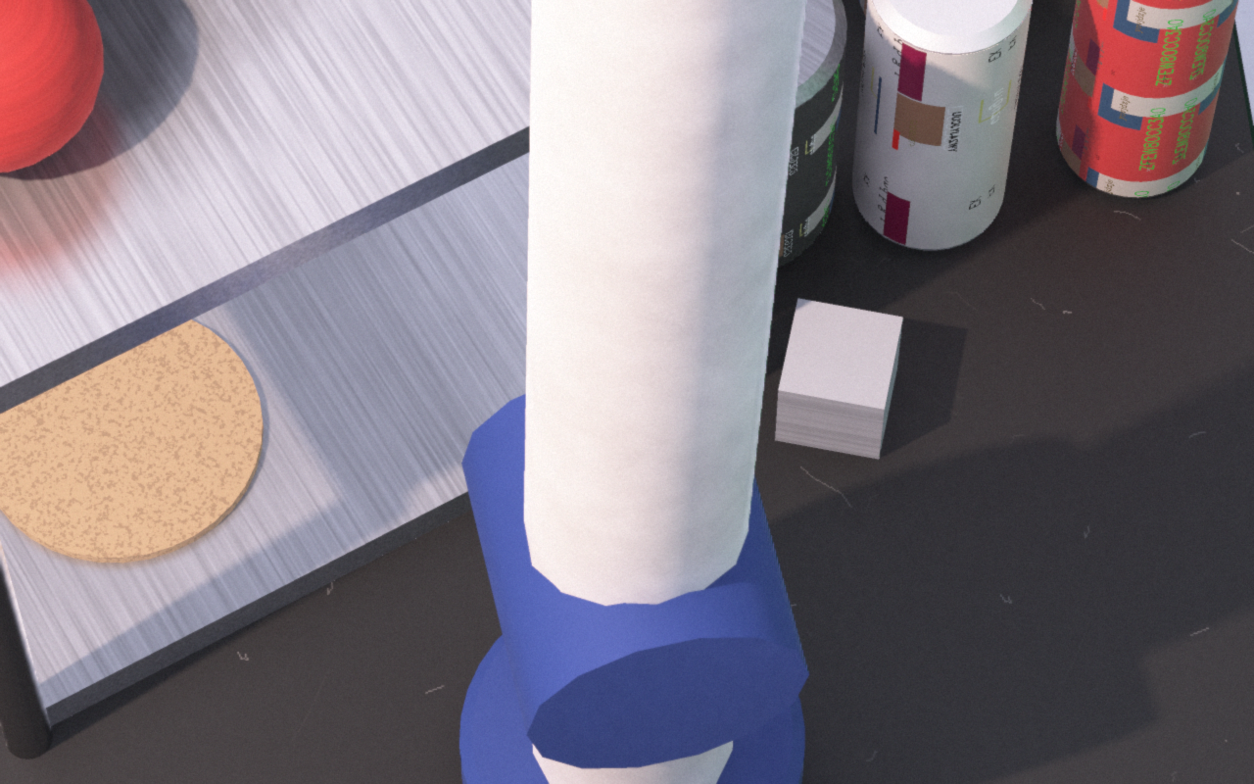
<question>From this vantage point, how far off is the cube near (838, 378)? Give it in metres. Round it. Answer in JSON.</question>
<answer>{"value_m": 1.5}</answer>
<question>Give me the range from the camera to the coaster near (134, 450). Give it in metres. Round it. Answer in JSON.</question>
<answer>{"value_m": 1.5}</answer>
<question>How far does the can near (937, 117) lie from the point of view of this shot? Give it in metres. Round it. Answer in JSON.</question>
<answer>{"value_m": 1.5}</answer>
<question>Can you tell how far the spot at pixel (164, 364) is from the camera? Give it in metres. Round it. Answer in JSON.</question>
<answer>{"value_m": 1.5}</answer>
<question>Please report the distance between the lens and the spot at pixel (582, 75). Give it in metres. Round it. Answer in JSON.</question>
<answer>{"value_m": 1.1}</answer>
